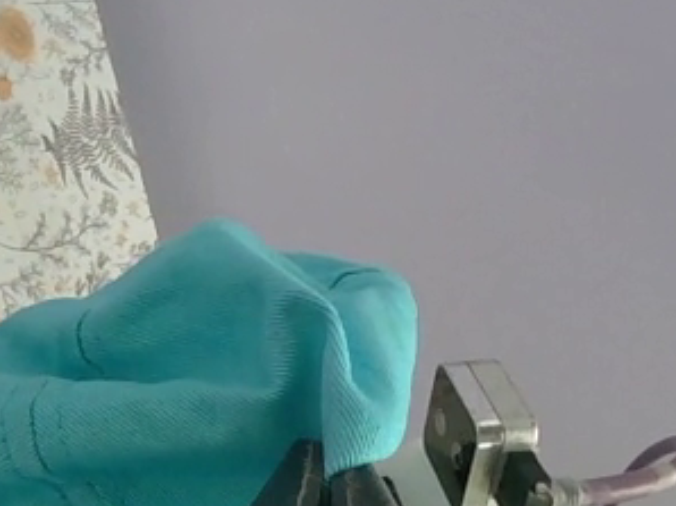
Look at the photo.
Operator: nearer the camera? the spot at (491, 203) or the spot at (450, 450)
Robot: The spot at (450, 450).
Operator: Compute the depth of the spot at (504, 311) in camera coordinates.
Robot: About 82.7 cm.
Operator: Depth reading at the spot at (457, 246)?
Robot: About 83.3 cm.
